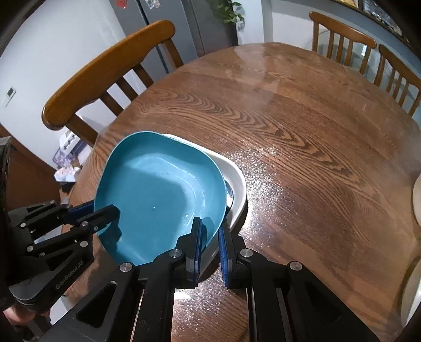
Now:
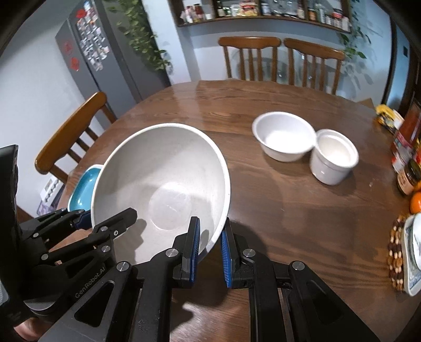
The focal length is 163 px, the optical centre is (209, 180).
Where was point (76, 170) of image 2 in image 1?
[110, 128]
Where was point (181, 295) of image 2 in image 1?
out of view
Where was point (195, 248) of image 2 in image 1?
on the gripper
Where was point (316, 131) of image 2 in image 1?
out of view
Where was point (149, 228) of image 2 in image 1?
out of view
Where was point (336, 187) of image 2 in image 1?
out of view
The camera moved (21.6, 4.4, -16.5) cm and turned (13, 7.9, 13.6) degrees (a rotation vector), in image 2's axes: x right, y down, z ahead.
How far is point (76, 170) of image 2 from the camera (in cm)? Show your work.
Match in image 1: (110, 128)
Lens distortion: too large to triangulate
Estimated depth ~ 42.0 cm
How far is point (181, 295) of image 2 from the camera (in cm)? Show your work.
Match in image 1: out of view, so can't triangulate
Estimated depth ~ 18.0 cm
